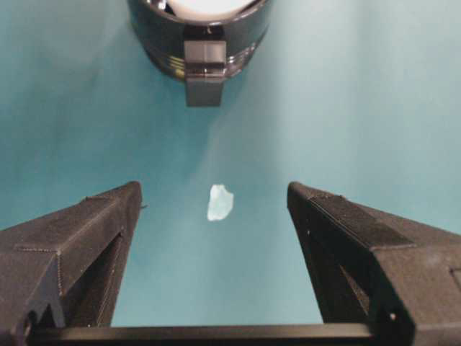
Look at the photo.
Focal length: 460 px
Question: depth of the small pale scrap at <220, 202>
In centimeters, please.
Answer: Around 22.9 centimeters.

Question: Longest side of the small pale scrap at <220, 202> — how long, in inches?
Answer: Around 0.7 inches.

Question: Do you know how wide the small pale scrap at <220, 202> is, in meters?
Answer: Around 0.013 meters.

